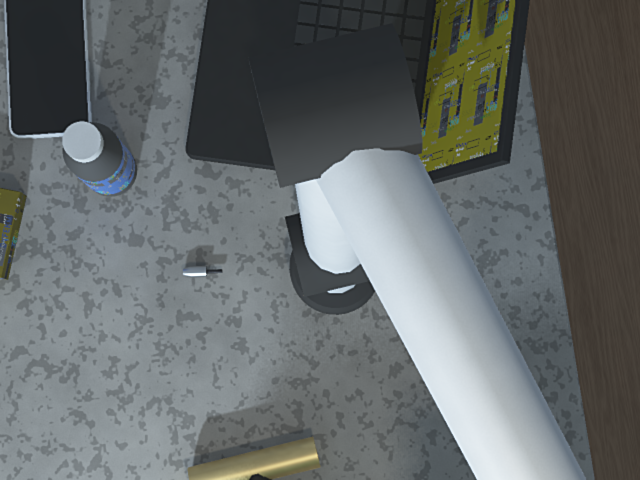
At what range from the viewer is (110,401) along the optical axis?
114.9 cm

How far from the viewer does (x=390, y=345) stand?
45.41 inches

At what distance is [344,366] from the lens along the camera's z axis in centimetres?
115.2

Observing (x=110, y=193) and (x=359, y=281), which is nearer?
(x=359, y=281)

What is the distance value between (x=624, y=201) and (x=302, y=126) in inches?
56.93

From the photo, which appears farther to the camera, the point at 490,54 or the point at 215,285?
the point at 215,285

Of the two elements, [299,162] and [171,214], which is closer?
[299,162]

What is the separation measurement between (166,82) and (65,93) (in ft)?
0.293

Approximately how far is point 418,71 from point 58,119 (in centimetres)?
32.1

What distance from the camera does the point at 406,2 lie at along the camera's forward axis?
1.175m

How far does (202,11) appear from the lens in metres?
1.187

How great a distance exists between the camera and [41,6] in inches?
46.43

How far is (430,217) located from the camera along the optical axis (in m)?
0.589

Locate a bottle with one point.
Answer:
(99, 158)

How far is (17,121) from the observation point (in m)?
1.168

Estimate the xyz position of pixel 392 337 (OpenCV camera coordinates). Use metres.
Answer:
(0.063, 0.085, 1.154)

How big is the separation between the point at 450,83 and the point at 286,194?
178 millimetres

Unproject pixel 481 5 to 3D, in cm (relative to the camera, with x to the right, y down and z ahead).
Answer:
(13.0, -18.9, 106.6)
